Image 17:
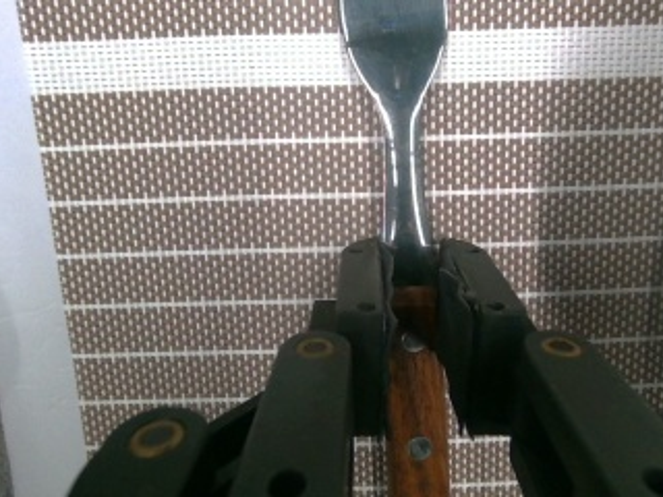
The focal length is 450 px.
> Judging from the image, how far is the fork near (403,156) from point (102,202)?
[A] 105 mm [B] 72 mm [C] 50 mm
[B] 72 mm
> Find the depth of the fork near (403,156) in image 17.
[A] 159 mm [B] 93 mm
[B] 93 mm
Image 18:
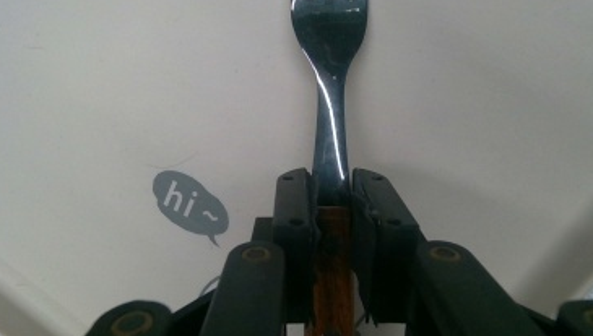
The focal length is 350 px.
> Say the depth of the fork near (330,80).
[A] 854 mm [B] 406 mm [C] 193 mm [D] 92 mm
[D] 92 mm
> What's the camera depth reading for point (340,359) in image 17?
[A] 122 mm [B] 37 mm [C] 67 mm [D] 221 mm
[C] 67 mm
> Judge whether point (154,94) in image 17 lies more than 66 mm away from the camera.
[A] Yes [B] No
[A] Yes
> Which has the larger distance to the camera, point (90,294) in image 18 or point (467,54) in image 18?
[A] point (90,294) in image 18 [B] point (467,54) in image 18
[A] point (90,294) in image 18
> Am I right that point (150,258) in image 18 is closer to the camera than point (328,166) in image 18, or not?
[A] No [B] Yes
[A] No
